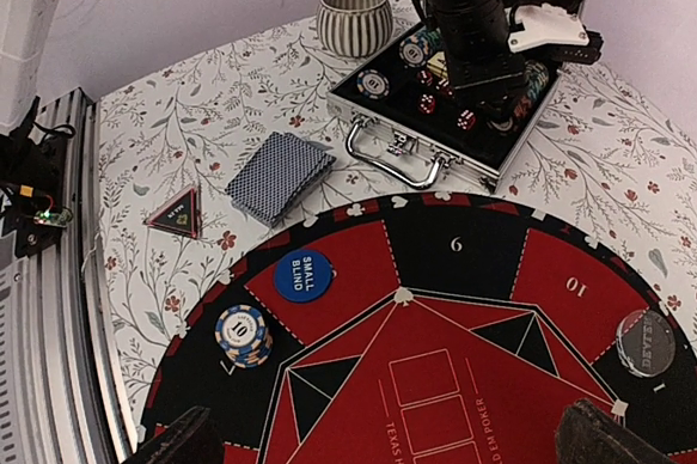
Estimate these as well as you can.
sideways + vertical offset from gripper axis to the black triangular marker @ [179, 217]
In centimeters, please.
left: 20 centimetres; down: 6 centimetres
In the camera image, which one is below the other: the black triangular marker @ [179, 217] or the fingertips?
the fingertips
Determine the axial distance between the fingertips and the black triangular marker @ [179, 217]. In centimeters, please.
27 centimetres
